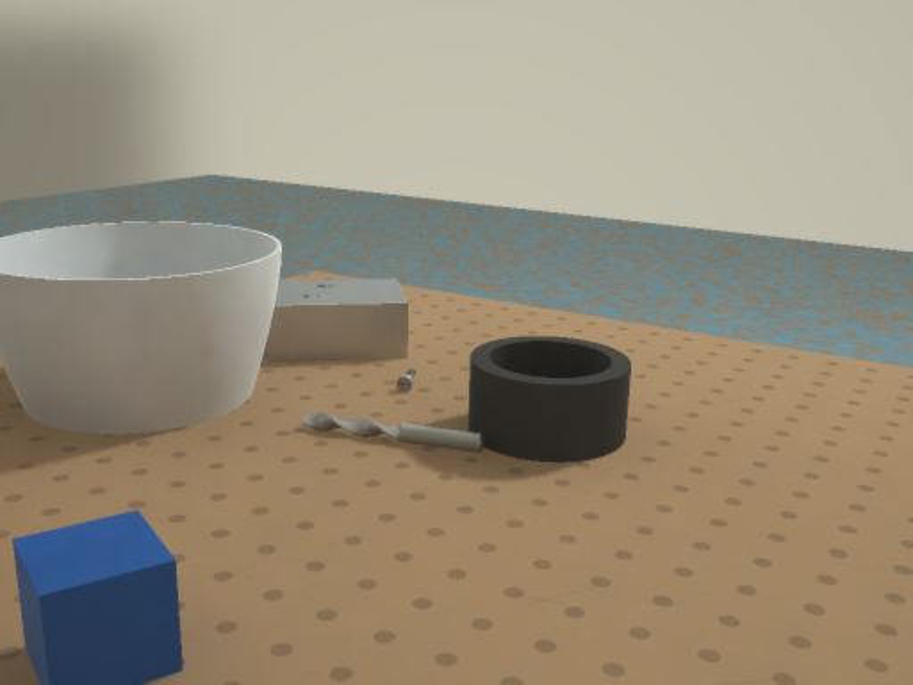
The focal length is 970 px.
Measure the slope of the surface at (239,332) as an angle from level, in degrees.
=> About 78°.
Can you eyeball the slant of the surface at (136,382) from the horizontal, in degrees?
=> About 75°.
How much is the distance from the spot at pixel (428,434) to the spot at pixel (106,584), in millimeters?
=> About 262 millimeters.
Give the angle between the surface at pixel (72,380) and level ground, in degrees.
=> About 75°.
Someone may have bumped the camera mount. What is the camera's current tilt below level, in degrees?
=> About 17°.
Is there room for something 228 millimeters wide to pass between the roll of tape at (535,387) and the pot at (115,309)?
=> No.
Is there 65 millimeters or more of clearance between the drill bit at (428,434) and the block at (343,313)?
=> Yes.
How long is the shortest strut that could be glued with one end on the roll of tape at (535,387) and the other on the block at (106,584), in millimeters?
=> About 235 millimeters.
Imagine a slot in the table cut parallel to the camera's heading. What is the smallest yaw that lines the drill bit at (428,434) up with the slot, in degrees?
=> About 74°.
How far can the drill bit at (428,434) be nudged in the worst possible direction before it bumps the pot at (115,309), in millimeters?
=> About 53 millimeters.
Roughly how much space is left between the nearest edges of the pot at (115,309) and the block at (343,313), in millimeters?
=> About 17 millimeters.
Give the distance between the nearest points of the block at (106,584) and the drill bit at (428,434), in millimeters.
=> About 206 millimeters.
